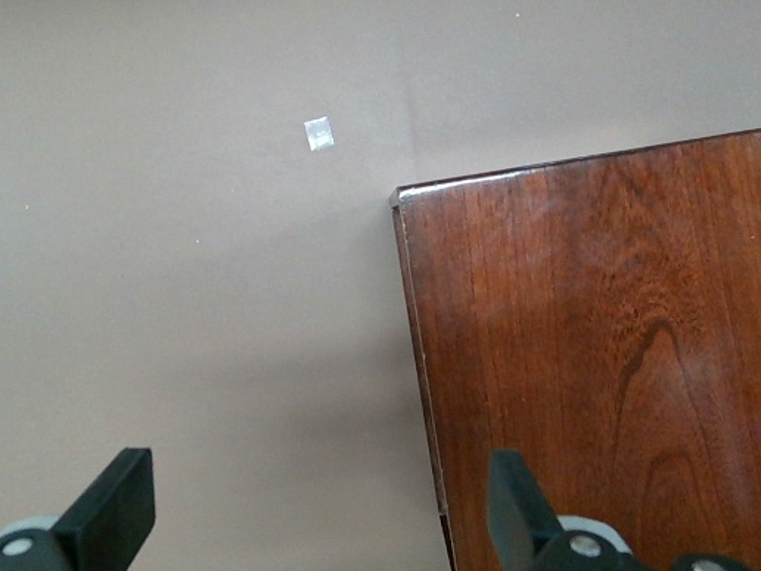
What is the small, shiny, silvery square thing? A small piece of something like tape or foil
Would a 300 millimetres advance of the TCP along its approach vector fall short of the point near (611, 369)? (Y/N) N
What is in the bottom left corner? It is a black finger of the gripper.
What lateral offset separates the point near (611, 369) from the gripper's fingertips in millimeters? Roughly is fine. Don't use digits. one hundred eighty-one millimetres to the right
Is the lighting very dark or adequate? Adequate
